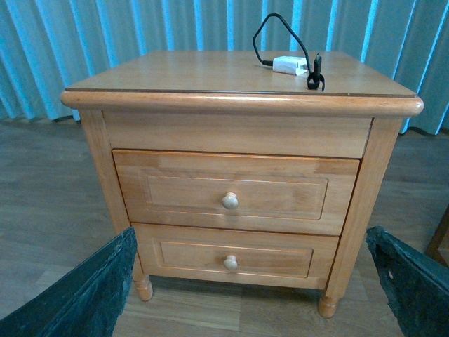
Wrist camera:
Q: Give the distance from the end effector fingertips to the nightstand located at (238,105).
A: 28.7 cm from the fingertips.
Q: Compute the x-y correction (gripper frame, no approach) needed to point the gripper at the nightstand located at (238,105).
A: The gripper should go 0.9 cm to the right and 3.8 cm down.
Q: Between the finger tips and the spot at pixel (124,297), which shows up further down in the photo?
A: The spot at pixel (124,297) is further down in the photo.
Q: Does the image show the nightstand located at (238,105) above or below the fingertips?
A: In the image, the nightstand located at (238,105) is above the fingertips.
